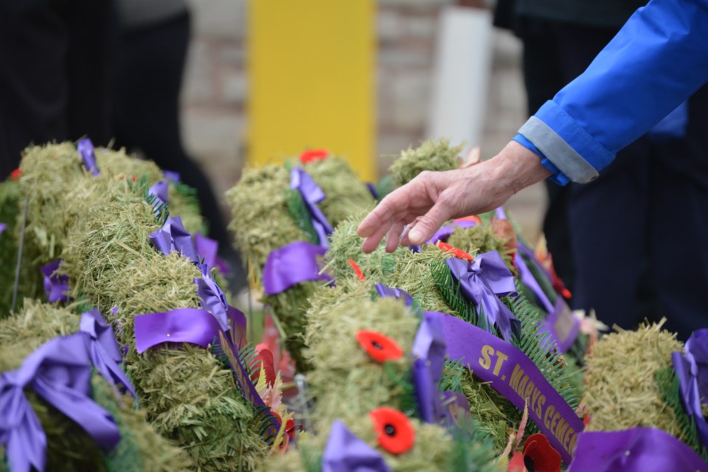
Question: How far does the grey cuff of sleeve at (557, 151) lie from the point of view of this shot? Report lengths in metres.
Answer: 1.362 metres

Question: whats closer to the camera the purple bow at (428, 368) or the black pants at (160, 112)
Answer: The purple bow

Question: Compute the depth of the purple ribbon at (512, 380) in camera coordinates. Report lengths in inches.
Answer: 51.0 inches

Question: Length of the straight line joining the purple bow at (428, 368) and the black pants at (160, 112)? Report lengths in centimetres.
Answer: 173.0 centimetres

